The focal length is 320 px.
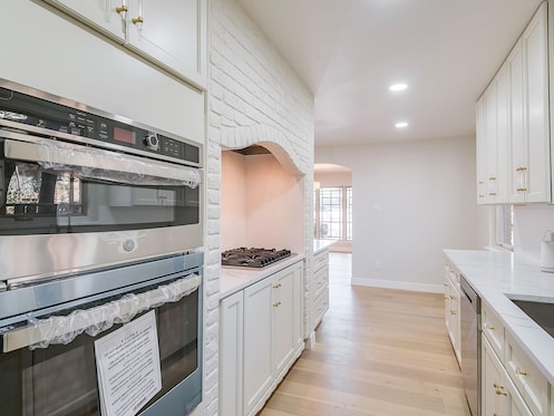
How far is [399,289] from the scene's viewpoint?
5.32m

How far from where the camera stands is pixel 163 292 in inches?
42.6

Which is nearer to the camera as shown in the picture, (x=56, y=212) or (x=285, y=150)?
(x=56, y=212)

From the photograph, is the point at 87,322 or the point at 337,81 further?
the point at 337,81

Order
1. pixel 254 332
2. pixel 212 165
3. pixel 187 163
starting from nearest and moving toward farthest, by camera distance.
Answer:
pixel 187 163
pixel 212 165
pixel 254 332

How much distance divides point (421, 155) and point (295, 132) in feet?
11.0

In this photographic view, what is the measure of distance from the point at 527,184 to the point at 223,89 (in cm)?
199

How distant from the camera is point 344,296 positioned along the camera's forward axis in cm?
497

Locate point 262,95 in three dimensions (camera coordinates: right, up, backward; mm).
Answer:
(-95, 751, -2137)

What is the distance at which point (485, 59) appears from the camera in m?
2.47

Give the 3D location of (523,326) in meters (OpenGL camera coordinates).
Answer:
(1.00, -0.48, -1.27)

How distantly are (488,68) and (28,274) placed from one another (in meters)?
3.26

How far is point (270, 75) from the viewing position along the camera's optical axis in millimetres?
2268

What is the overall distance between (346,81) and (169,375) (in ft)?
8.82

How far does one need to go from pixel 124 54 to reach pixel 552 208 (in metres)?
3.01

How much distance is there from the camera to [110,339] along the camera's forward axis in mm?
920

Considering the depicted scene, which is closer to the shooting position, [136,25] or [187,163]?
[136,25]

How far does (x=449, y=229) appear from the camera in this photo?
5126mm

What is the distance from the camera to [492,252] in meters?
3.39

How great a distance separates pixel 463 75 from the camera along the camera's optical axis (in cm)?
276

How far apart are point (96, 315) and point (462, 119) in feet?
15.0

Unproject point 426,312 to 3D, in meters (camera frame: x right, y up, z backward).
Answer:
(1.99, -1.39, -4.16)

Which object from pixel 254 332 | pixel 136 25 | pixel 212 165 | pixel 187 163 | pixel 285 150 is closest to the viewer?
pixel 136 25
